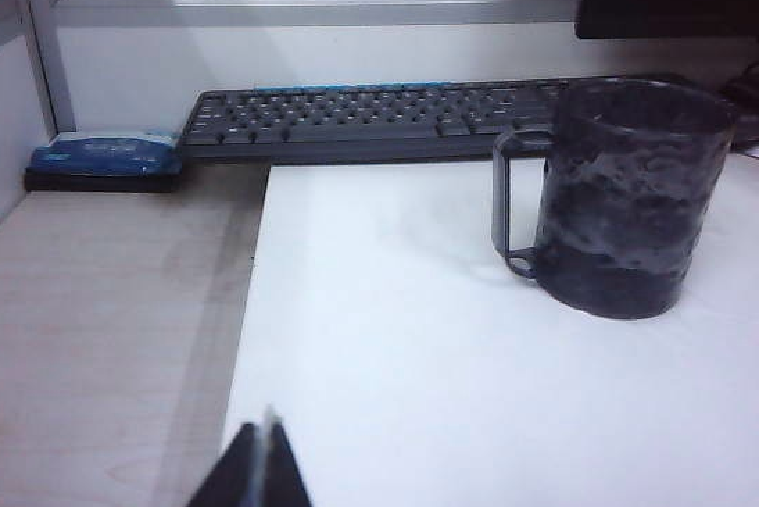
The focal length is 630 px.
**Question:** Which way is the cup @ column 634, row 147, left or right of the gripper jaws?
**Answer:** Right.

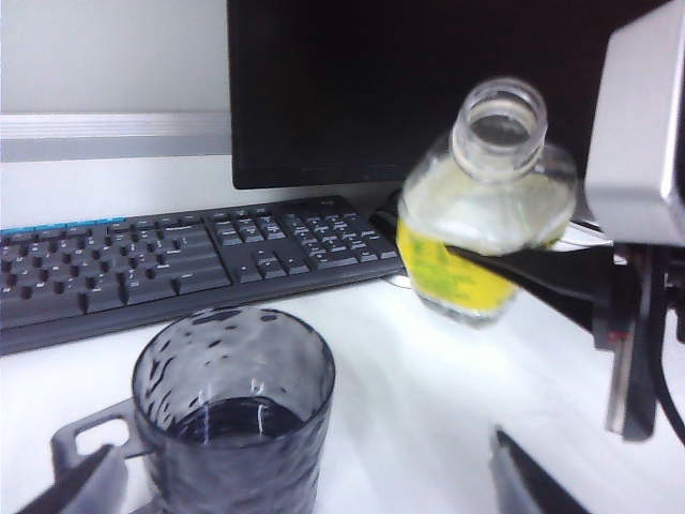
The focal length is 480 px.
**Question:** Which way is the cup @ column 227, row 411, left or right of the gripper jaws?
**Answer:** Left.

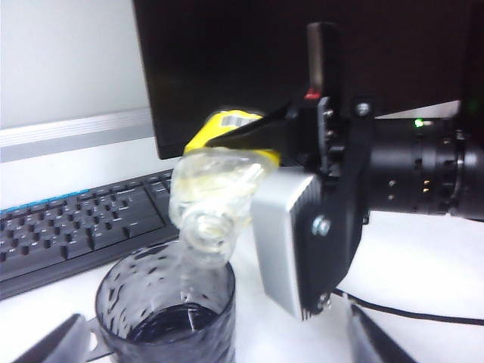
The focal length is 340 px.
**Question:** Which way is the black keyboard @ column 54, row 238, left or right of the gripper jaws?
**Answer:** Left.

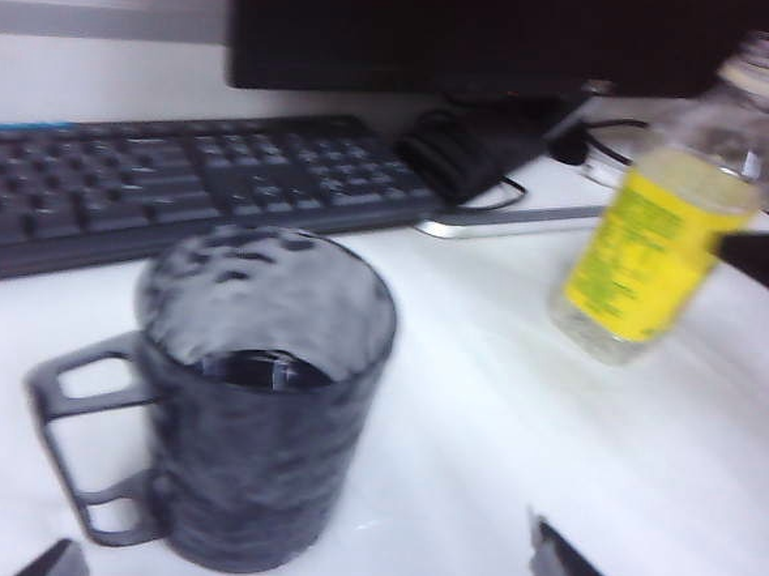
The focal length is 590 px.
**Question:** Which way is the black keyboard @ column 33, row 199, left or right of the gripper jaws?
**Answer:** Left.

